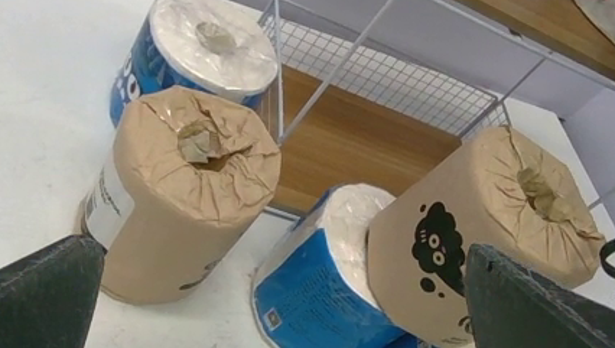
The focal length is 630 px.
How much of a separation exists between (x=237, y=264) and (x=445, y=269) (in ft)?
0.64

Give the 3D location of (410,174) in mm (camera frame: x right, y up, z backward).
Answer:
(110, 0, -670)

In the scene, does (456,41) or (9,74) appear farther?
(456,41)

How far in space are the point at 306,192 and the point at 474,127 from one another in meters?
0.32

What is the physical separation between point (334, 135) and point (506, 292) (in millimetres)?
525

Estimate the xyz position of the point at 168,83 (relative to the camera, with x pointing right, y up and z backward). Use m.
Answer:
(-0.101, 0.066, -0.455)

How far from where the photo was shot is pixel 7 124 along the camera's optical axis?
0.46 m

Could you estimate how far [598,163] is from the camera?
3.141 ft

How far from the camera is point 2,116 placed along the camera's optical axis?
0.47m

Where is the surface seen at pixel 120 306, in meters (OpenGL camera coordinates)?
(-0.128, -0.091, -0.426)

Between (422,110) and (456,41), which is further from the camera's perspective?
(456,41)

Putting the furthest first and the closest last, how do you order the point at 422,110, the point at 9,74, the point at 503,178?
1. the point at 422,110
2. the point at 9,74
3. the point at 503,178

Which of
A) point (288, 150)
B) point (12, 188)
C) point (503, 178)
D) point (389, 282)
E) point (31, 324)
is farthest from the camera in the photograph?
point (288, 150)

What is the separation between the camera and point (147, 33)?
46.2 cm

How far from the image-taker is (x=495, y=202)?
0.34 m

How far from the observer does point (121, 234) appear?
0.39m

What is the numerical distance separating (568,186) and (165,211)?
0.802 ft

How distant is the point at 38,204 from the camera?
439mm

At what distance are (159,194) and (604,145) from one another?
80.8 cm

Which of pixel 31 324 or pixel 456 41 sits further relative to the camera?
pixel 456 41

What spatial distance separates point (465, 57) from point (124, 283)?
2.023 ft

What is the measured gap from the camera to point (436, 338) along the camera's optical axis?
0.40m

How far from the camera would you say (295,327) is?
17.46 inches
